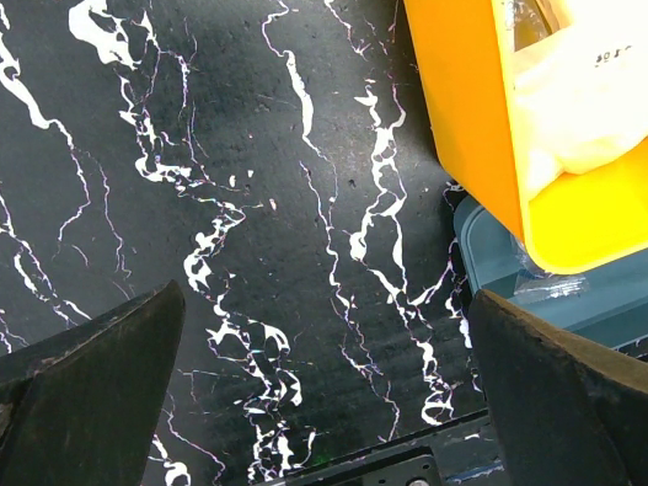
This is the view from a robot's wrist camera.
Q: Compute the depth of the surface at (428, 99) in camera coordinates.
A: ~27 cm
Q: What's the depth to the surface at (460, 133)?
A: ~23 cm
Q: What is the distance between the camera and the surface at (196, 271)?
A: ~31 cm
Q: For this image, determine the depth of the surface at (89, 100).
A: ~26 cm
